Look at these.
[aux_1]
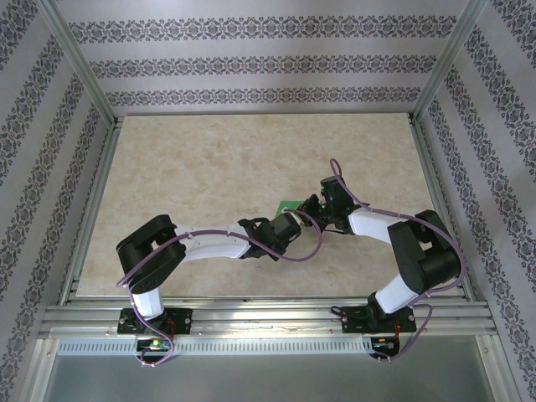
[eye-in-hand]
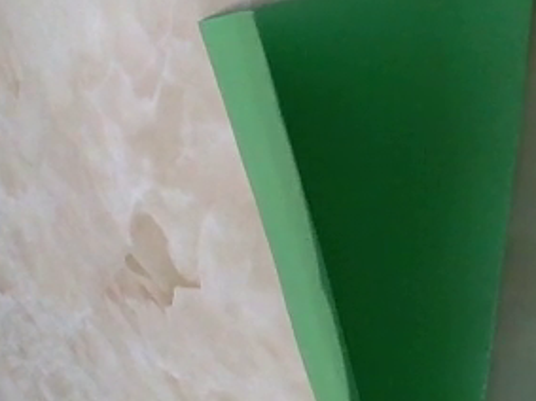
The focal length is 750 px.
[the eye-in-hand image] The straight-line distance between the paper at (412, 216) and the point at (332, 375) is 7.5 centimetres.
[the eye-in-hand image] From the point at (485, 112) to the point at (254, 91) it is 5.6 centimetres.
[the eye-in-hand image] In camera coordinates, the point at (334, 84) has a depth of 8.8 centimetres.
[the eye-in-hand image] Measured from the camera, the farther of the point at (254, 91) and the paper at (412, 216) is the point at (254, 91).
